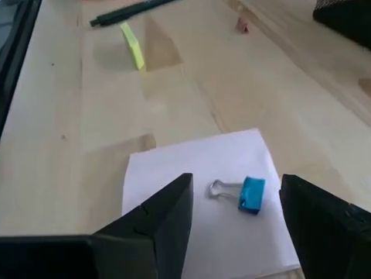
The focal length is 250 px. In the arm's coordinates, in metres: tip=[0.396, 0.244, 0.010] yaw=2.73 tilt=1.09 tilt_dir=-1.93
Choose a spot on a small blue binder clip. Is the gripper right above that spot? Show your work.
Small blue binder clip: pixel (250, 193)
Where the gripper would land: (241, 195)
Offset right in the picture ≈ 0.004 m
Offset up in the picture ≈ 0.001 m
Picture right, in the arm's axes = (cos(yaw), sin(yaw)) = (cos(2.73), sin(2.73)) = (-0.916, 0.400)
Picture up, in the arm's axes = (-sin(yaw), cos(yaw)) = (-0.400, -0.916)
Move = offset right × picture right + offset up × picture up = 0.004 × (-0.916, 0.400) + 0.001 × (-0.400, -0.916) = (-0.004, 0.001) m
New position = tip + move = (0.396, 0.244) + (-0.004, 0.001) = (0.392, 0.245) m
Distance to move = √((-0.004)² + 0.001²) = 0.004 m
Lined up (within 0.02 m)? 0.004 < 0.02, so yes
